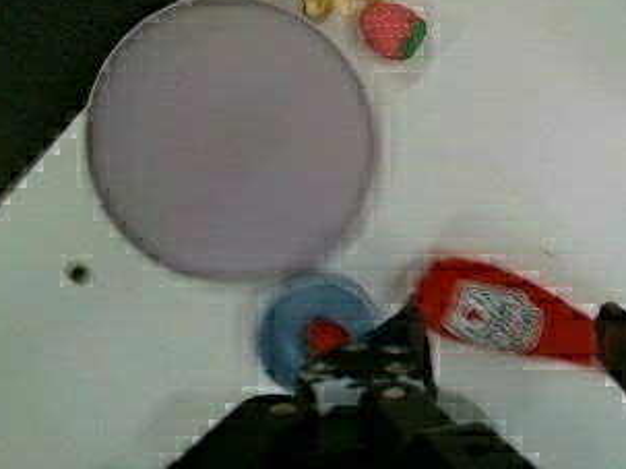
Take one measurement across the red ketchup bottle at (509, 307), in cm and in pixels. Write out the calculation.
True span ≈ 7.1 cm
Edges: (495, 351), (520, 276)
Apparent span = √((520 - 495)² + (351 - 276)²) = 79 px
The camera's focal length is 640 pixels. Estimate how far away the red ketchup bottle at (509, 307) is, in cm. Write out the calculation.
Distance = focal length × true span / apparent span = 640 × 7.1 / 79 = 57.5 cm
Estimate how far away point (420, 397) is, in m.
0.107
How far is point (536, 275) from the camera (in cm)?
59.1
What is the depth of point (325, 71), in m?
0.541
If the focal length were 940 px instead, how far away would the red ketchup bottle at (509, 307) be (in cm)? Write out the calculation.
Distance = focal length × true span / apparent span = 940 × 7.1 / 79 = 84.5 cm
